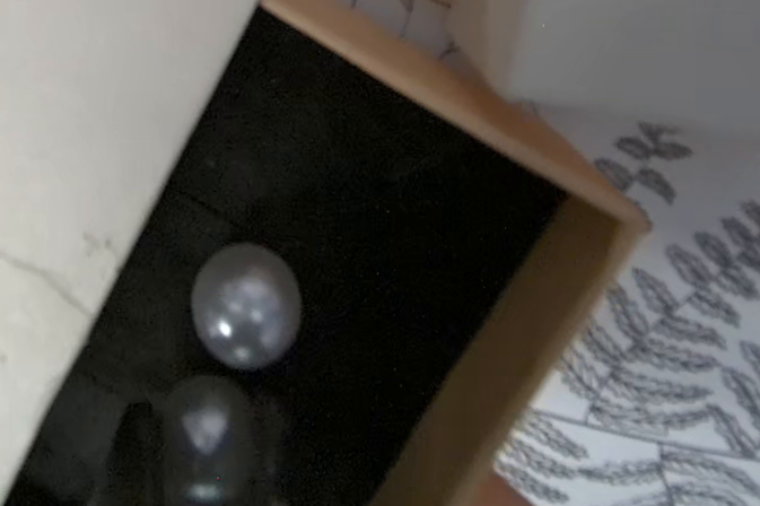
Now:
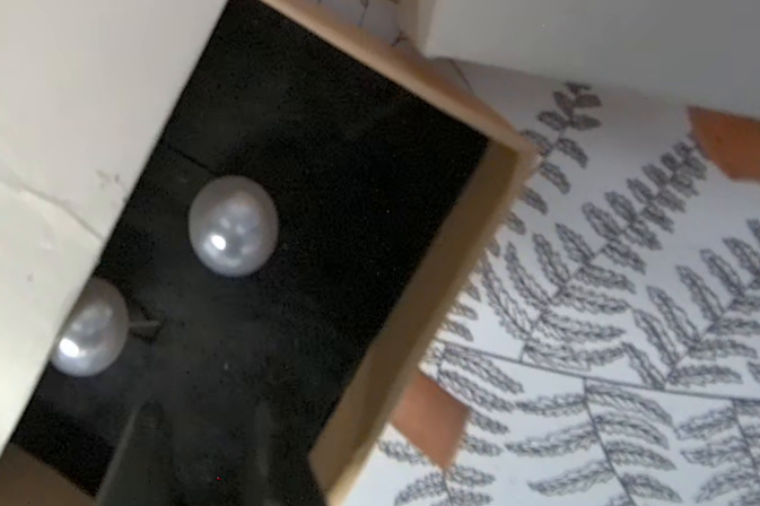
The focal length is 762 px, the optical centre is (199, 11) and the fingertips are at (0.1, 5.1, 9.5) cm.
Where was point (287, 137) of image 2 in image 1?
[318, 183]
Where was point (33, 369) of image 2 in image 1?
[10, 464]
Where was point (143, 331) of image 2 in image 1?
[142, 404]
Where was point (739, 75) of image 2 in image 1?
out of view
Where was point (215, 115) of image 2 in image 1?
[230, 153]
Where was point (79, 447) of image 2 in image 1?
out of view
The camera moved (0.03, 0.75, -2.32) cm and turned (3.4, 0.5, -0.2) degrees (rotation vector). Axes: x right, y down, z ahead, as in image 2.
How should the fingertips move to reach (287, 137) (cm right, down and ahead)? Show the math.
In image 1: (318, 183)
Lens distortion: small
With the camera's turn undone = (318, 183) rotated by (-3.4, -0.5, 0.2) degrees = (312, 231)
Shift in y = 231 - 137 = 94 px
Pixels from centre = 231 - 11 = 220 px
Depth = (focal length * move down - pixels from centre * move ahead) / shift = (762 * 0.75 - 220 * (-2.32)) / 94 = (571.5 - (-510.4)) / 94 = 1081.9 / 94 = 11.5 cm
Right of the camera = (x - centre x) * depth / focal length = (287 - 199) * 11.5 / 762 = 1.3 cm
Down from the camera = (y - centre y) * depth / focal length = (137 - 11) * 11.5 / 762 = 1.9 cm
From the fingertips = (right, down, depth) - fingertips = (1.3, 1.9, 11.5) - (0.1, 5.1, 9.5) = (1.2, -3.2, 2.0) cm
Would closing now pinch that exact spot? no
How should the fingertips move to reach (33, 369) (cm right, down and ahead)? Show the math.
In image 1: (10, 464)
Lens distortion: small
With the camera's turn undone = (10, 464) rotated by (-3.4, -0.5, 0.2) degrees = (-6, 528)
Shift in y = 528 - 369 = 159 px
Pixels from centre = 528 - 11 = 517 px
Depth = (focal length * move down - pixels from centre * move ahead) / shift = (762 * 0.75 - 517 * (-2.32)) / 159 = (571.5 - (-1199.44)) / 159 = 1770.94 / 159 = 11.1 cm
Right of the camera ~ -2.4 cm
Down from the camera ~ 4.9 cm
From the fingertips = (right, down, depth) - fingertips = (-2.4, 4.9, 11.1) - (0.1, 5.1, 9.5) = (-2.5, -0.2, 1.6) cm
Would closing now pinch that exact spot? maybe
